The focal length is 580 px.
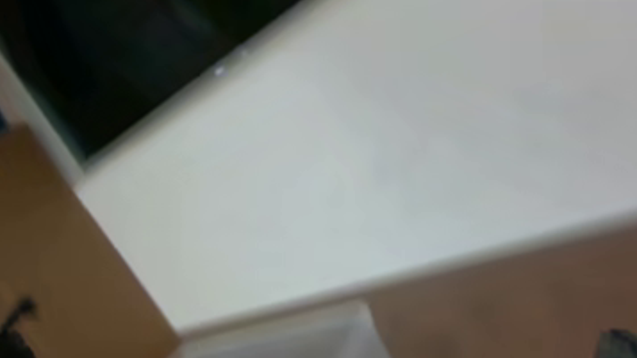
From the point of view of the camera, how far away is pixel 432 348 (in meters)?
0.592

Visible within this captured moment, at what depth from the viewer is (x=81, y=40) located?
101.4cm

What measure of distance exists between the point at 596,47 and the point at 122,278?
90.9 centimetres

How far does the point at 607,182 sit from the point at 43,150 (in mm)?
947

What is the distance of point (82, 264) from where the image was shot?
1.066m

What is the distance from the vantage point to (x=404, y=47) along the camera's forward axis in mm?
641

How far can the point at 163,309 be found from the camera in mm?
1149

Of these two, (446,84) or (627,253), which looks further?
(446,84)

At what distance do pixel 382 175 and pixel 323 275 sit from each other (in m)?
0.220

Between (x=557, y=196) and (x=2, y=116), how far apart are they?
0.985 metres

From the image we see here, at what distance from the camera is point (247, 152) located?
0.833 metres

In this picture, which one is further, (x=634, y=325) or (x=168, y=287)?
(x=168, y=287)

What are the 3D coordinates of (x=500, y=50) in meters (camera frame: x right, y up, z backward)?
(0.186, 0.132, -0.593)

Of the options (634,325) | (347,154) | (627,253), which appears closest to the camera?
(634,325)

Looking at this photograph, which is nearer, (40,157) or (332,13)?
(332,13)

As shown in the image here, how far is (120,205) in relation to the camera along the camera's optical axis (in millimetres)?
1047

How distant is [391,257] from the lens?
799mm

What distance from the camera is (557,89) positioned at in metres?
0.586

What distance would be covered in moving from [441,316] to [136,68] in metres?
0.652

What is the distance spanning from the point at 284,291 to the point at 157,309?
33.6 centimetres

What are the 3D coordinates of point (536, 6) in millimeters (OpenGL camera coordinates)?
(210, 167, -556)

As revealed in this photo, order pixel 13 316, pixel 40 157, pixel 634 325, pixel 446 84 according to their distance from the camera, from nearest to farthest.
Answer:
1. pixel 634 325
2. pixel 446 84
3. pixel 13 316
4. pixel 40 157

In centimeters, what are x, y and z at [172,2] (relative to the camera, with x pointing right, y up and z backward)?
(-22.4, 27.0, -87.5)
